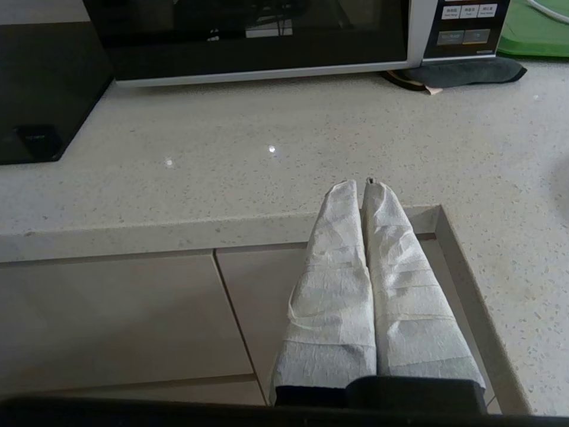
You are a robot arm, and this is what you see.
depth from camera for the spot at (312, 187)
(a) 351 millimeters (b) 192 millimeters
(a) 351 millimeters
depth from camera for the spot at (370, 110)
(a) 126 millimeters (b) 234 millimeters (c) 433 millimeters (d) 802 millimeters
(c) 433 millimeters
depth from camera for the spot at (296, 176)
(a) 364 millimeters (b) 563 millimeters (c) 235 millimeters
(a) 364 millimeters
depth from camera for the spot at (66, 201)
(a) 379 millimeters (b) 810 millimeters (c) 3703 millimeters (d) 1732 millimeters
(a) 379 millimeters
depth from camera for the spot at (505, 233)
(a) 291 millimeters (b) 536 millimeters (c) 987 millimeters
(a) 291 millimeters
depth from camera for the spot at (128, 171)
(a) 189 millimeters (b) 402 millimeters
(b) 402 millimeters
